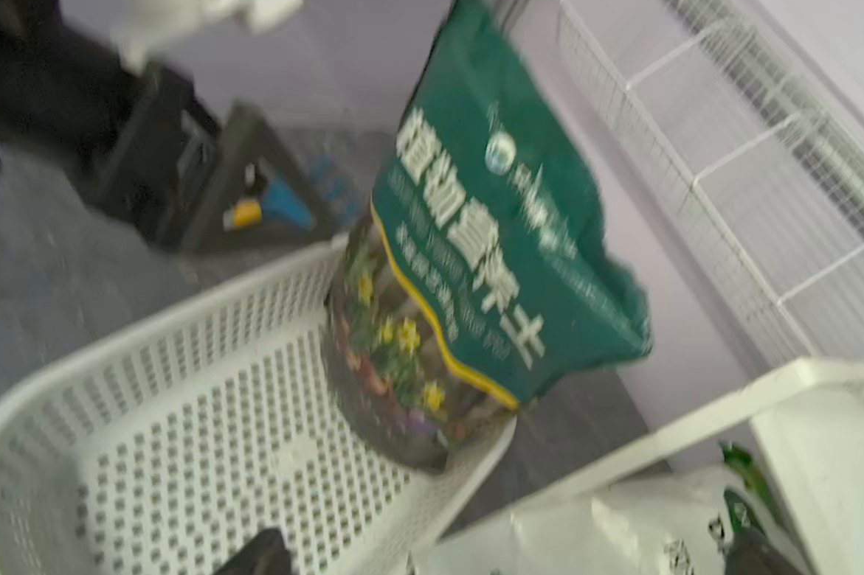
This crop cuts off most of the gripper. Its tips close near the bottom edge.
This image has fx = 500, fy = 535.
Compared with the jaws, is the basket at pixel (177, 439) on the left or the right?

Left

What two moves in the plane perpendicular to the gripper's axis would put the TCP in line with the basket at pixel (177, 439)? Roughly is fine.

Left by 0.26 meters, down by 0.19 meters

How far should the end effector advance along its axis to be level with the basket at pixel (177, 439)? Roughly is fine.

About 0.23 meters

